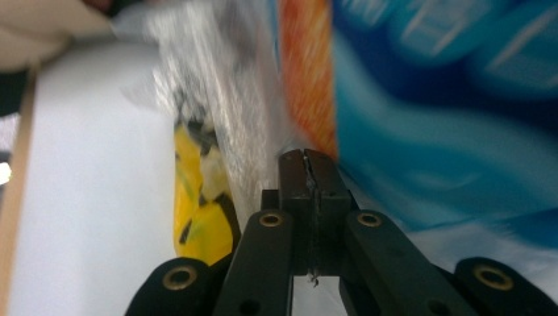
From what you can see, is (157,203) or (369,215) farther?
(157,203)

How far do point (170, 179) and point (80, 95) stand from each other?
10.8 centimetres

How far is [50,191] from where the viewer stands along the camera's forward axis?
0.15 meters

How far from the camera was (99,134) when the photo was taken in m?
0.17

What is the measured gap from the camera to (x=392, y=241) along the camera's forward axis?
0.06 metres

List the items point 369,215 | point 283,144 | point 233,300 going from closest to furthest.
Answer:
point 233,300 → point 369,215 → point 283,144

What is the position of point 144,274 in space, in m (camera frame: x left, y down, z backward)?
(0.059, 0.051, -0.125)

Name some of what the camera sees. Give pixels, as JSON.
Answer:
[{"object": "blue pouch", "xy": [448, 124]}]

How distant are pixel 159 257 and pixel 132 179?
0.160ft

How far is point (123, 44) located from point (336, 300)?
0.789 ft

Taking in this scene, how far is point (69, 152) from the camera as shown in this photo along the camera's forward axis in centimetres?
16.9

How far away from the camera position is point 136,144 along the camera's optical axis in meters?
0.17

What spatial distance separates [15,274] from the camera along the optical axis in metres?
0.13

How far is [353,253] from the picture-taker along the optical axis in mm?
66

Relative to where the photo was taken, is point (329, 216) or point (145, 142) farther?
point (145, 142)

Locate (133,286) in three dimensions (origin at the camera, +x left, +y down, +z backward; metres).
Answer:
(0.063, 0.055, -0.123)

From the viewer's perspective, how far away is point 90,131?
0.18m

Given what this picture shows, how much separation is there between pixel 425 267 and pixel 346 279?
0.081ft
